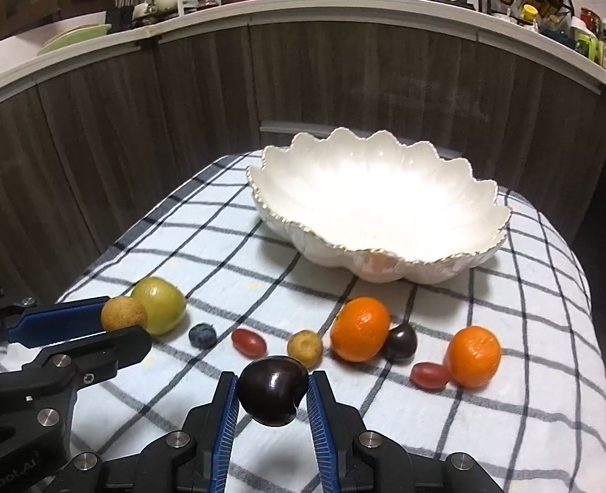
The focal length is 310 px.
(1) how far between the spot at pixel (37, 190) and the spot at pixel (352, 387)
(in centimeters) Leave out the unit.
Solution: 85.0
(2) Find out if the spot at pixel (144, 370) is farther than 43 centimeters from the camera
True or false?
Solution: False.
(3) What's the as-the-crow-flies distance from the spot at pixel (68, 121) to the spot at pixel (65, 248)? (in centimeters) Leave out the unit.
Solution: 36.6
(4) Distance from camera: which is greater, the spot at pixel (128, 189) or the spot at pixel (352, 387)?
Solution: spot at pixel (128, 189)
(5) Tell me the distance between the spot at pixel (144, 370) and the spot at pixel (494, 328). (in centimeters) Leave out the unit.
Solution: 29.3
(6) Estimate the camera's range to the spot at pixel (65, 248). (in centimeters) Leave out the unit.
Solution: 70.4
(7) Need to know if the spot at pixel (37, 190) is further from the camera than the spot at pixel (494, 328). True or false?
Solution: True.
